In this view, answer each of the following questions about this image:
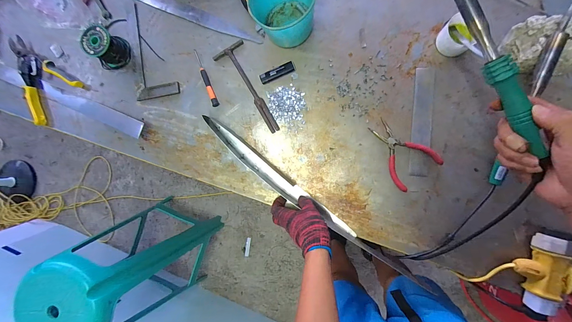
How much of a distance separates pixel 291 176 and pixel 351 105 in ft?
0.67

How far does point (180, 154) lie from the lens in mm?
587

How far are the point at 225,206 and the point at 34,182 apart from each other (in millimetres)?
1368

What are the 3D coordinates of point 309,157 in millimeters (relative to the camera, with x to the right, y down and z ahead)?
(53, -7, 545)

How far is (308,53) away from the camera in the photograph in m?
0.55

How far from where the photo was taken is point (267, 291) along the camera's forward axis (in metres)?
1.30

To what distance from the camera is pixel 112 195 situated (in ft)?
4.83

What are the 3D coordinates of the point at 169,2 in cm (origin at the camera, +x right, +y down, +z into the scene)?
(-28.7, -39.0, 60.2)

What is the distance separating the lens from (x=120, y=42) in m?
0.60

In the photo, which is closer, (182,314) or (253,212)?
(182,314)

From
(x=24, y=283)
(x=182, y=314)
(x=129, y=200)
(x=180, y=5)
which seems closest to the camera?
(x=180, y=5)

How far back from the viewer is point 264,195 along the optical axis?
0.56 meters

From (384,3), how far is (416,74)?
0.17m

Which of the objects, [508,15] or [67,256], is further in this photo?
[67,256]

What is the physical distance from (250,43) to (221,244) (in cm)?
110.6

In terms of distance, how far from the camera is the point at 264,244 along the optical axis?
133.3 cm

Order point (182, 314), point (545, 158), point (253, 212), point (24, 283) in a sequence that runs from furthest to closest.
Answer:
point (253, 212)
point (182, 314)
point (24, 283)
point (545, 158)

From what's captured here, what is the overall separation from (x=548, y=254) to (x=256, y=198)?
0.56 metres

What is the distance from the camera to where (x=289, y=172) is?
55.0 centimetres

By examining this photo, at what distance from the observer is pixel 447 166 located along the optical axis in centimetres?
50.4

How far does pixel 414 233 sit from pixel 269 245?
0.94m

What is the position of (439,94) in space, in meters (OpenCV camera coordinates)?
(0.316, -0.137, 0.503)

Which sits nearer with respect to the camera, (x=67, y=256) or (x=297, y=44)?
(x=297, y=44)
